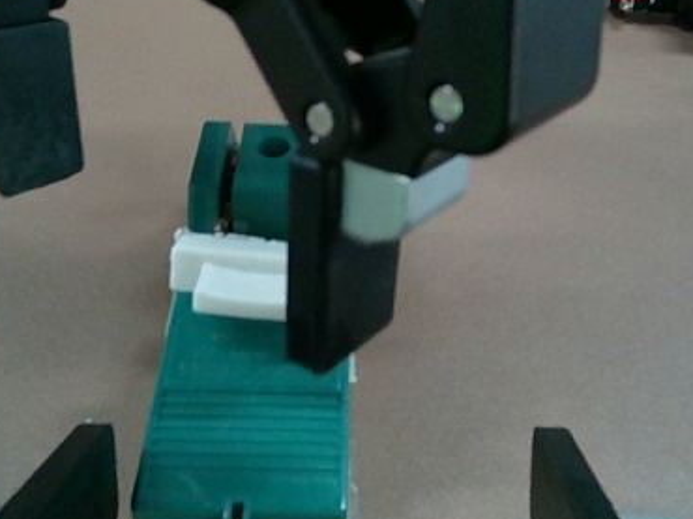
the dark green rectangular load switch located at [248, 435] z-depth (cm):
15.2
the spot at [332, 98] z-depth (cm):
10.4
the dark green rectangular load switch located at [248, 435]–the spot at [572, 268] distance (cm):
12.3
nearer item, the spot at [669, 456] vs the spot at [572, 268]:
spot at [669, 456]
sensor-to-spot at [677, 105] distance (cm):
28.9
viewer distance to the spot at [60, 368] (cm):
19.9
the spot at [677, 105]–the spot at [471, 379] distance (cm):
16.5
